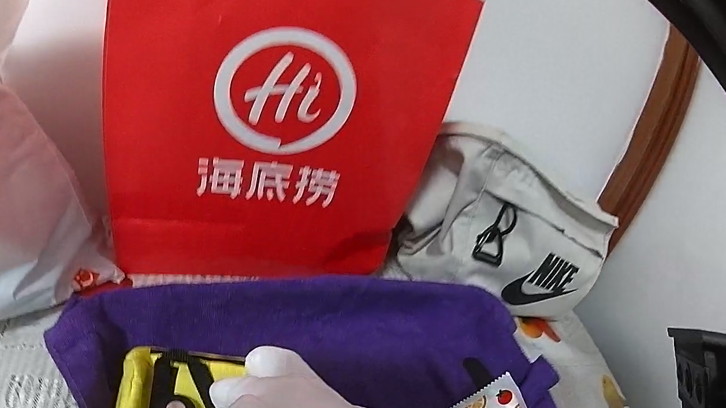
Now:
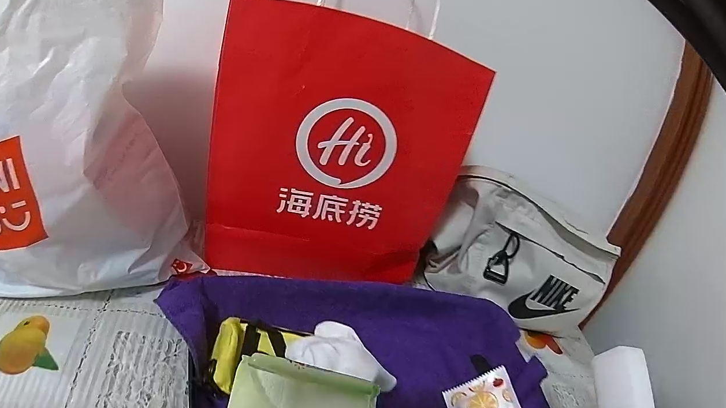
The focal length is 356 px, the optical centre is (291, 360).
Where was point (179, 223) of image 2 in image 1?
[78, 223]
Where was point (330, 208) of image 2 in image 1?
[268, 181]
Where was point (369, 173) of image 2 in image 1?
[319, 129]
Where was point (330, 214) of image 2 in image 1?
[269, 191]
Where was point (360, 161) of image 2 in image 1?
[305, 114]
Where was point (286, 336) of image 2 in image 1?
[214, 366]
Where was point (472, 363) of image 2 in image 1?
[466, 371]
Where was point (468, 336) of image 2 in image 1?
[457, 333]
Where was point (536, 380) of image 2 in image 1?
[546, 386]
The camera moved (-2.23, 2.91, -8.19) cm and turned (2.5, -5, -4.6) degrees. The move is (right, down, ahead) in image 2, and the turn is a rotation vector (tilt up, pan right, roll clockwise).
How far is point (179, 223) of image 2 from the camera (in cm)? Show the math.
Same point in image 1: (78, 223)
Lens distortion: too large to triangulate
Depth ≈ 31.1 cm
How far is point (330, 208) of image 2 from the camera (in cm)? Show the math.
Same point in image 1: (268, 181)
Lens distortion: too large to triangulate
Depth ≈ 30.4 cm
